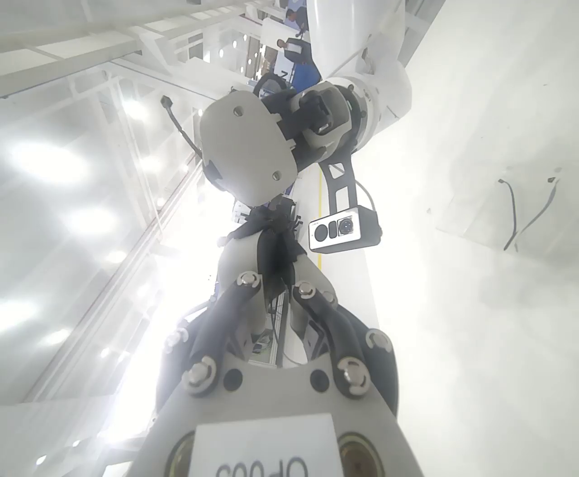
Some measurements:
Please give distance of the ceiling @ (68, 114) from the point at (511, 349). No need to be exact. 528 centimetres
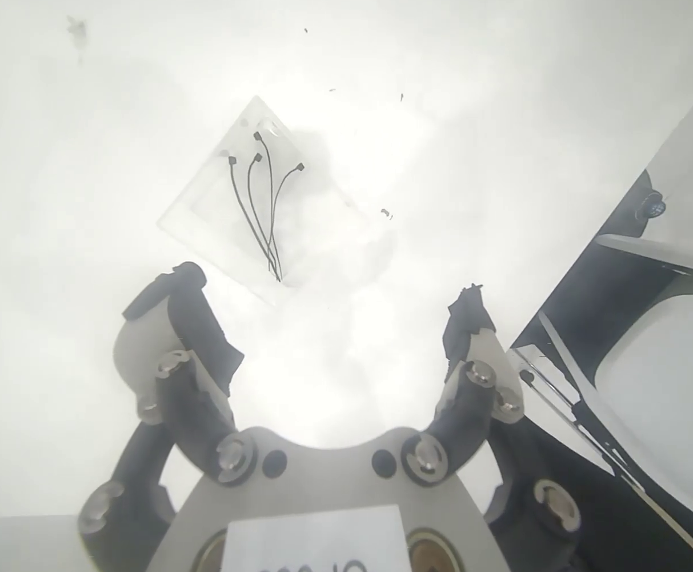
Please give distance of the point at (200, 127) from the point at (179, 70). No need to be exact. 3 centimetres
